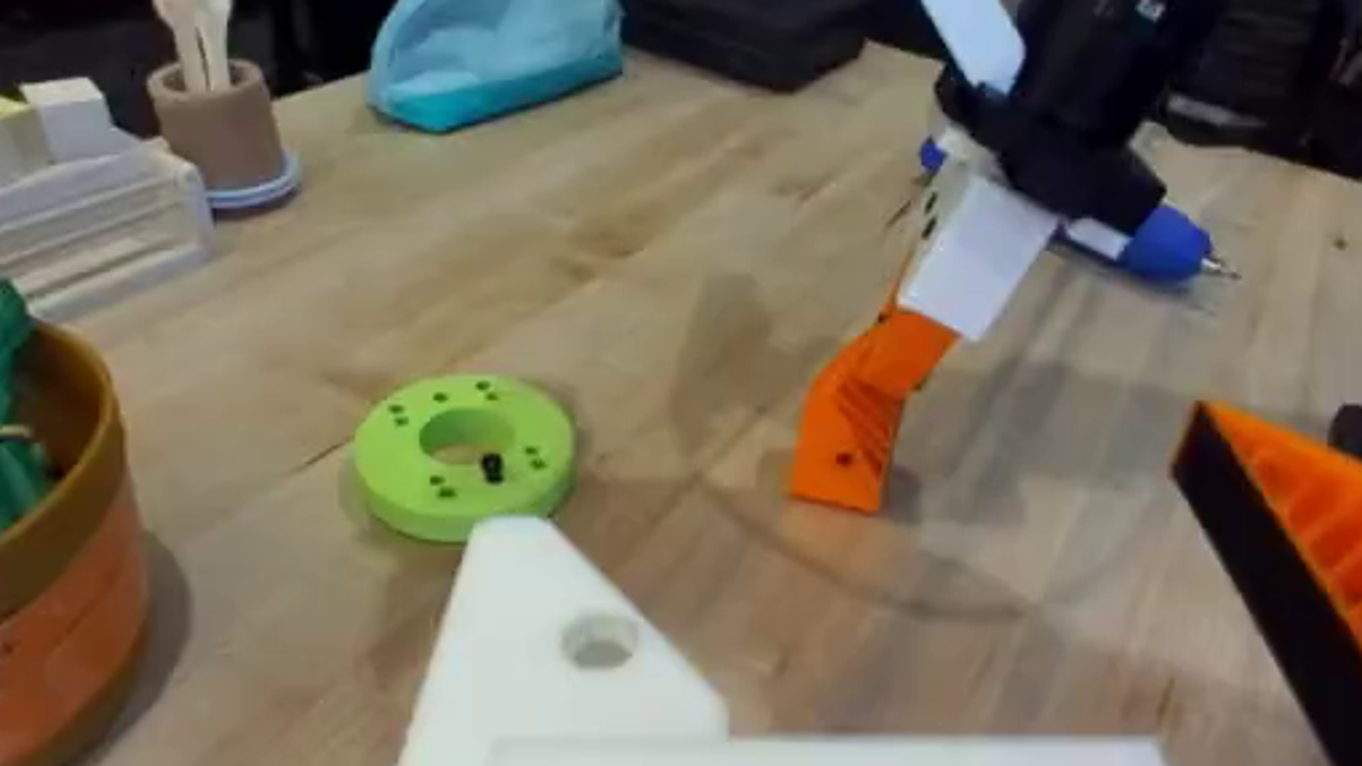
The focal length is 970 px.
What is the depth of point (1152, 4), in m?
0.29
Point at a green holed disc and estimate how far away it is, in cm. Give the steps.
Pixel: (466, 441)
Opposite edges: (356, 459), (572, 459)
Span in the image = 572 - 356 = 216 px
Real span ≈ 8.4 cm
Depth = focal length · real span / span in the image = 970 · 8.4 / 216 = 37.7 cm
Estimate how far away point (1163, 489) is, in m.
0.45
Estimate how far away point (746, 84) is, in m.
0.82
